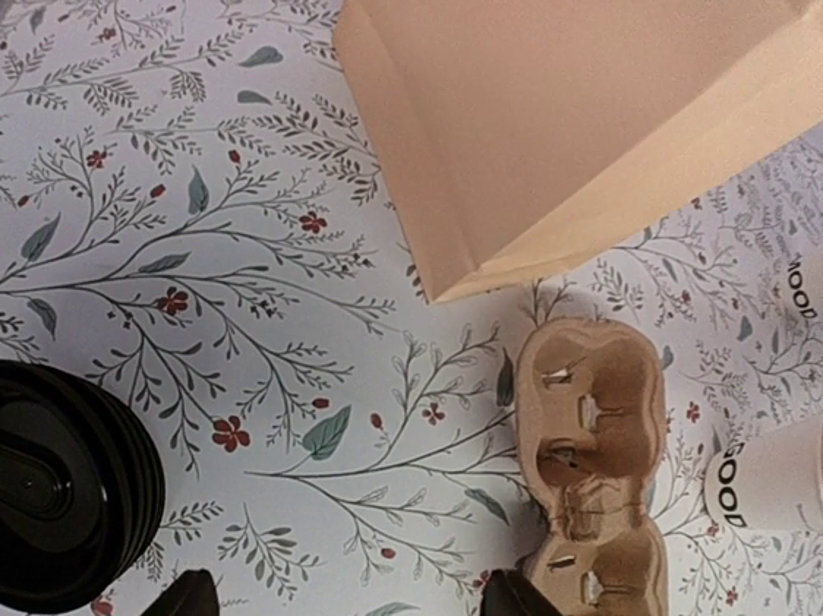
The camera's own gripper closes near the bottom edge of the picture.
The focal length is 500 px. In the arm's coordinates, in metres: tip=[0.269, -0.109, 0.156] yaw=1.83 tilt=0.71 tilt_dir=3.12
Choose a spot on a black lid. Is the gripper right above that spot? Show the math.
Black lid: at (37, 471)
Where the gripper would land: (282, 514)
Offset right in the picture ≈ -0.097 m
Offset up in the picture ≈ 0.019 m
Picture right, in the arm's axes = (cos(yaw), sin(yaw)) = (cos(1.83), sin(1.83)) = (-0.256, 0.967)
Picture up, in the arm's axes = (-sin(yaw), cos(yaw)) = (-0.967, -0.256)
Move = offset right × picture right + offset up × picture up = -0.097 × (-0.256, 0.967) + 0.019 × (-0.967, -0.256) = (0.006, -0.099) m
Target = tip + move = (0.269, -0.109) + (0.006, -0.099) = (0.275, -0.208) m
Length of the move = √(0.006² + (-0.099)²) = 0.099 m
Lined up (within 0.02 m)? 0.099 ≥ 0.02, so no
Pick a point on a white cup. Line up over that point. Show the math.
White cup: at (766, 479)
Where the gripper would land: (282, 514)
Offset right in the picture ≈ 0.311 m
Offset up in the picture ≈ -0.005 m (as if seen from straight overhead; perspective puts the point's pixel above the landing spot)
Picture right, in the arm's axes = (cos(yaw), sin(yaw)) = (cos(1.83), sin(1.83)) = (-0.256, 0.967)
Picture up, in the arm's axes = (-sin(yaw), cos(yaw)) = (-0.967, -0.256)
Move = offset right × picture right + offset up × picture up = 0.311 × (-0.256, 0.967) + (-0.005) × (-0.967, -0.256) = (-0.075, 0.302) m
Target = tip + move = (0.269, -0.109) + (-0.075, 0.302) = (0.194, 0.193) m
Length of the move = √((-0.075)² + 0.302²) = 0.311 m
Lined up before the move (within 0.02 m)? 0.311 ≥ 0.02, so no
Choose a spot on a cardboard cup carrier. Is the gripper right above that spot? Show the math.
Cardboard cup carrier: at (590, 379)
Where the gripper would land: (282, 514)
Offset right in the picture ≈ 0.189 m
Offset up in the picture ≈ 0.073 m
Picture right, in the arm's axes = (cos(yaw), sin(yaw)) = (cos(1.83), sin(1.83)) = (-0.256, 0.967)
Picture up, in the arm's axes = (-sin(yaw), cos(yaw)) = (-0.967, -0.256)
Move = offset right × picture right + offset up × picture up = 0.189 × (-0.256, 0.967) + 0.073 × (-0.967, -0.256) = (-0.119, 0.164) m
Target = tip + move = (0.269, -0.109) + (-0.119, 0.164) = (0.150, 0.055) m
Length of the move = √((-0.119)² + 0.164²) = 0.203 m
Lined up (within 0.02 m)? 0.203 ≥ 0.02, so no
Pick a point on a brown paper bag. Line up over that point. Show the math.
Brown paper bag: at (538, 130)
Where the gripper would land: (282, 514)
Offset right in the picture ≈ 0.076 m
Offset up in the picture ≈ 0.141 m
Picture right, in the arm's axes = (cos(yaw), sin(yaw)) = (cos(1.83), sin(1.83)) = (-0.256, 0.967)
Picture up, in the arm's axes = (-sin(yaw), cos(yaw)) = (-0.967, -0.256)
Move = offset right × picture right + offset up × picture up = 0.076 × (-0.256, 0.967) + 0.141 × (-0.967, -0.256) = (-0.156, 0.037) m
Target = tip + move = (0.269, -0.109) + (-0.156, 0.037) = (0.113, -0.072) m
Length of the move = √((-0.156)² + 0.037²) = 0.160 m
Lined up before the move (within 0.02 m)? 0.160 ≥ 0.02, so no
